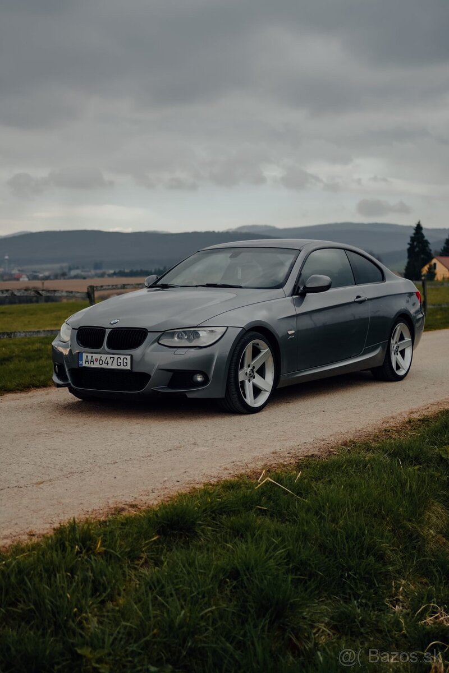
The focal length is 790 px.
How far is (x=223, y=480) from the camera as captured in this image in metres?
4.59

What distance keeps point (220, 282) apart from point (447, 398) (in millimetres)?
2499

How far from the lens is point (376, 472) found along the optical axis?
463cm

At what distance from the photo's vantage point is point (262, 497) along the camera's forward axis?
13.5ft

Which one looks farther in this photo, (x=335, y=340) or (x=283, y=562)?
(x=335, y=340)

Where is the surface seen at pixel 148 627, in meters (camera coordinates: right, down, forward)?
(-0.26, 1.00, 2.71)

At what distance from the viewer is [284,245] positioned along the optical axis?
826cm

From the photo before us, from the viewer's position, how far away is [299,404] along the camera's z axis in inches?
297

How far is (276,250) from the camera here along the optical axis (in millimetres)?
8125

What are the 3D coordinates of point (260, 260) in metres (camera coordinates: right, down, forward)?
(0.36, -0.77, 7.97)

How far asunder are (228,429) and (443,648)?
3.44 m

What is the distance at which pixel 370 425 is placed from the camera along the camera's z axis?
6.40 metres

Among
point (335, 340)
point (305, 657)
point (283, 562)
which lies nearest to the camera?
point (305, 657)

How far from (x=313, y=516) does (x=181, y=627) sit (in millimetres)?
1205

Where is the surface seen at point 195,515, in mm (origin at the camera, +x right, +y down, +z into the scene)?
(-138, 840, 3719)

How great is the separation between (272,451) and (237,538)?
1.99m

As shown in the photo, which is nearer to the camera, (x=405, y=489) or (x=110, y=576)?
(x=110, y=576)

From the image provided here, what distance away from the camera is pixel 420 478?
4547mm

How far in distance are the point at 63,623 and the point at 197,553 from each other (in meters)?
0.74

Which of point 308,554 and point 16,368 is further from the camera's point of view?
point 16,368

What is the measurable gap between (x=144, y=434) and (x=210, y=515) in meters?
2.33

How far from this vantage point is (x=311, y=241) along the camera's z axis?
8516 millimetres

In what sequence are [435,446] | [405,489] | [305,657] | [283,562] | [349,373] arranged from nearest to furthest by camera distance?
[305,657]
[283,562]
[405,489]
[435,446]
[349,373]
